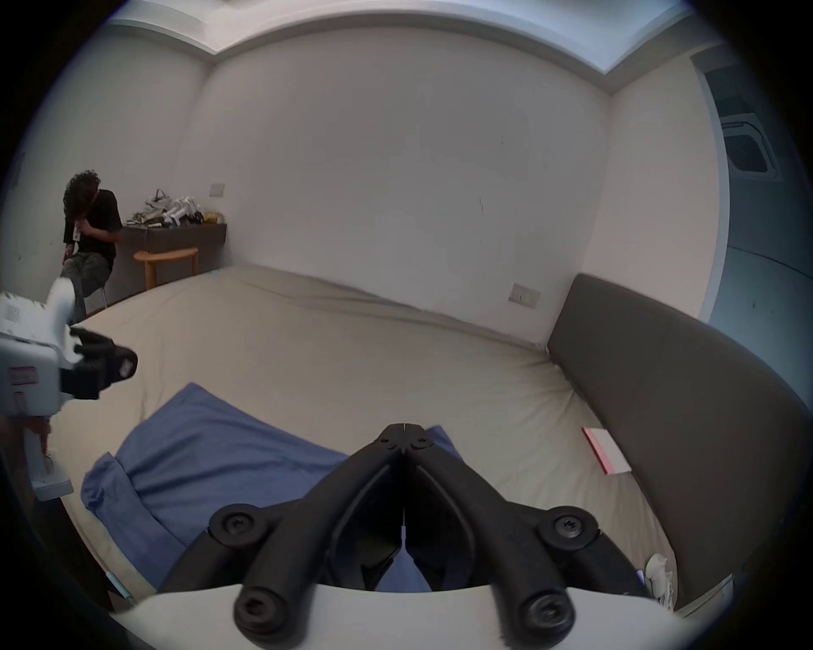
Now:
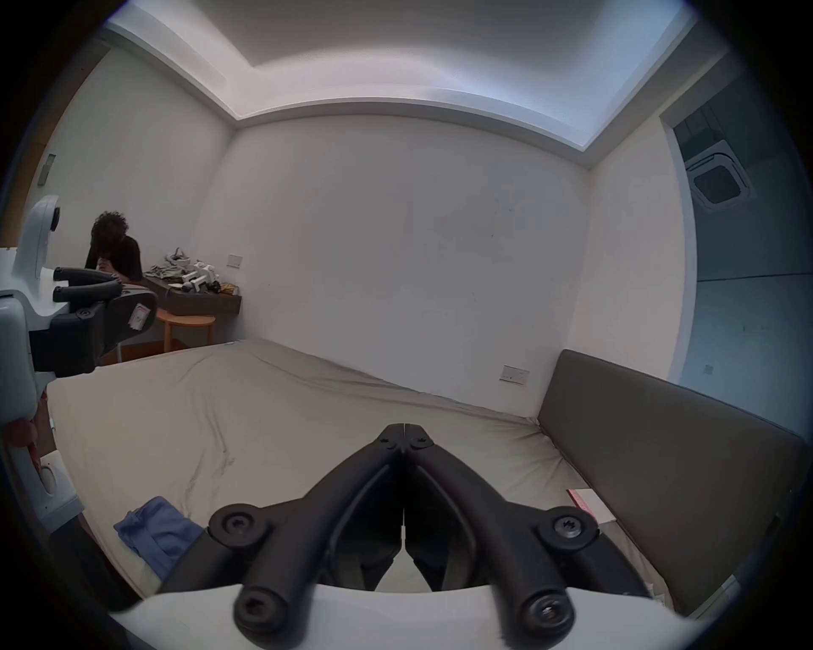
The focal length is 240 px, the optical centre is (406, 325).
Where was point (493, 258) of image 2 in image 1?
[502, 165]
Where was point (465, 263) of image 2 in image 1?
[471, 169]
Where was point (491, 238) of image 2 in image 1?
[501, 144]
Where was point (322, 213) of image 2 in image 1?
[308, 124]
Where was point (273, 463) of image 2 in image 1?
[243, 390]
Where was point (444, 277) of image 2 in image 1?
[447, 183]
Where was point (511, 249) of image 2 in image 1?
[523, 157]
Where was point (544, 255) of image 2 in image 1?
[560, 169]
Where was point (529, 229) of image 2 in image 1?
[543, 140]
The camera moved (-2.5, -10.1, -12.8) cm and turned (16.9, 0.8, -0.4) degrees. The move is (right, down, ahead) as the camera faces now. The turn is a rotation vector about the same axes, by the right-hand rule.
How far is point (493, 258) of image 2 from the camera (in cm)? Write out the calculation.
In image 1: (502, 165)
Lens distortion: too large to triangulate
Estimated depth ≈ 135.0 cm
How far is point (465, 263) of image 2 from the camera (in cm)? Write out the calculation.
In image 1: (471, 169)
Lens distortion: too large to triangulate
Estimated depth ≈ 137.2 cm
